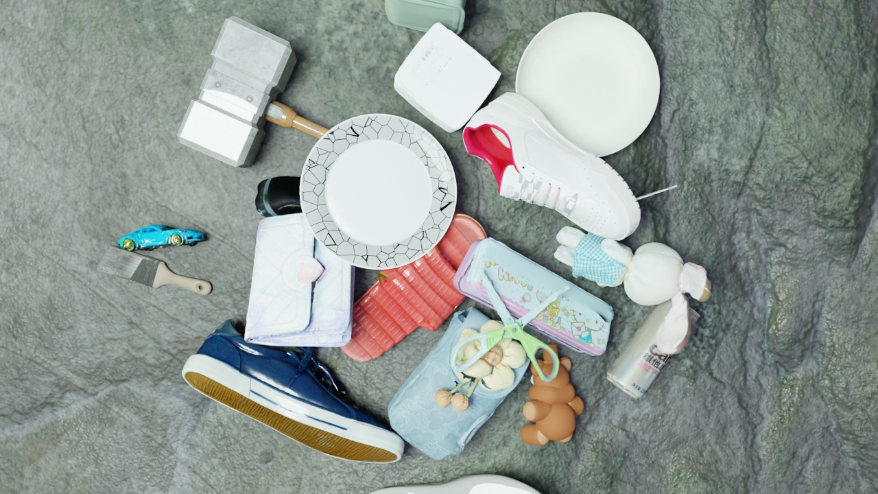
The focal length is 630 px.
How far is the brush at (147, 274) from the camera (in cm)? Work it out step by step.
Edge pixels: (103, 257), (211, 291)
True span across the line of sight ≈ 15.1 cm
Apparent span = √((211 - 103)² + (291 - 257)²) = 113 px
Distance from the camera = focal length × true span / apparent span = 630 × 15.1 / 113 = 84.2 cm
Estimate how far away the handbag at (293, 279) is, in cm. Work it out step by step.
Edge pixels: (299, 213), (299, 347)
True span across the line of sight ≈ 16.5 cm
Apparent span = 347 - 213 = 134 px
Distance from the camera = focal length × true span / apparent span = 630 × 16.5 / 134 = 77.6 cm
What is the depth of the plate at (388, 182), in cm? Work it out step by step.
Edge pixels: (299, 191), (456, 191)
True span across the line of sight ≈ 19.3 cm
Apparent span = 456 - 299 = 157 px
Distance from the camera = focal length × true span / apparent span = 630 × 19.3 / 157 = 77.4 cm
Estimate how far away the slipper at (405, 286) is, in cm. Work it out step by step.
Edge pixels: (341, 348), (486, 235)
True span across the line of sight ≈ 23.4 cm
Apparent span = √((486 - 341)² + (348 - 235)²) = 184 px
Distance from the camera = focal length × true span / apparent span = 630 × 23.4 / 184 = 80.1 cm
